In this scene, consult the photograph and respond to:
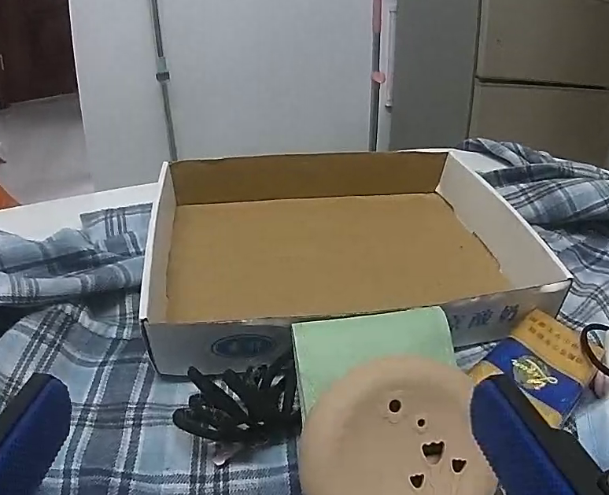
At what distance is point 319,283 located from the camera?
12.21 inches

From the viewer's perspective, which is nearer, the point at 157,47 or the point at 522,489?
the point at 522,489

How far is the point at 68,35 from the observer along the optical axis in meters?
3.226

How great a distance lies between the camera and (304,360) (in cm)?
20.0

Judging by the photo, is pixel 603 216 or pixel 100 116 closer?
pixel 603 216

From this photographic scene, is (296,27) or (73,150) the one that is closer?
(296,27)

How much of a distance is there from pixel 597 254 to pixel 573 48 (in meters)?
0.926

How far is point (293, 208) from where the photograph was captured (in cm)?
38.8

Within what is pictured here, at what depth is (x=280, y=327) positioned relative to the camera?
226mm

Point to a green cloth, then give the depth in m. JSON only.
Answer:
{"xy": [373, 345], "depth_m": 0.207}

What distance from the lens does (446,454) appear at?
17.0cm

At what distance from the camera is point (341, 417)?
0.172m

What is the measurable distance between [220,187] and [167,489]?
0.250 metres

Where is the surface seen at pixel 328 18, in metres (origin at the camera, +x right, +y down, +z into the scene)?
(0.079, -0.674, 1.315)

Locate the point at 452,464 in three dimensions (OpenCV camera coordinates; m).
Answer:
(0.058, 0.084, 0.168)

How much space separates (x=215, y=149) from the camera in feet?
4.712

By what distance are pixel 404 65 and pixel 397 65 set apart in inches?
2.03

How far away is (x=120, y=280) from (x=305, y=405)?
6.09 inches
